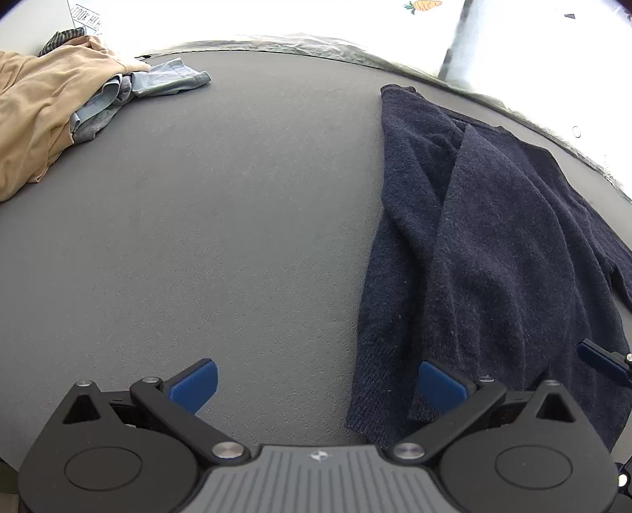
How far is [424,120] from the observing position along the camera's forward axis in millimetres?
352

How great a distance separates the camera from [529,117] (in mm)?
504

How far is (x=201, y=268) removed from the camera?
0.753ft

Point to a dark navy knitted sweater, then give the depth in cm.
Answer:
(482, 236), 23.2 cm

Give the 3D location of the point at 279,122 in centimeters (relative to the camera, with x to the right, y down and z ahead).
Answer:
(-4.6, -17.1, 35.9)

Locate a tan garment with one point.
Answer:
[35,113]

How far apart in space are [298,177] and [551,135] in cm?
62.3

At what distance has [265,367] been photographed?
0.627 ft

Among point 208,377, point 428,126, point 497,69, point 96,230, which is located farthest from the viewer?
point 497,69

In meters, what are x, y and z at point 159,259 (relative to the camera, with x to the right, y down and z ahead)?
(-0.129, 0.000, 0.230)

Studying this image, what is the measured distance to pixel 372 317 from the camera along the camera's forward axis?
192 millimetres

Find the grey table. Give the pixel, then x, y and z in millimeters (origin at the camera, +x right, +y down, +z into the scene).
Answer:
[216,216], at (-88, -36, 261)

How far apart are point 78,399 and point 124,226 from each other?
22.1cm

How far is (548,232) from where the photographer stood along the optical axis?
0.25 metres

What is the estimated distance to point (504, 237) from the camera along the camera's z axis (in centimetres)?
24.1

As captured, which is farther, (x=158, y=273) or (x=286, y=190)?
(x=286, y=190)

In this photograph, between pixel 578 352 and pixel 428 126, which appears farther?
pixel 428 126

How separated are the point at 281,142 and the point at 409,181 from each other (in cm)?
15.6

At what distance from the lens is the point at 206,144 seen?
324 millimetres

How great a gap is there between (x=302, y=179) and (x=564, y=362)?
30.3 centimetres
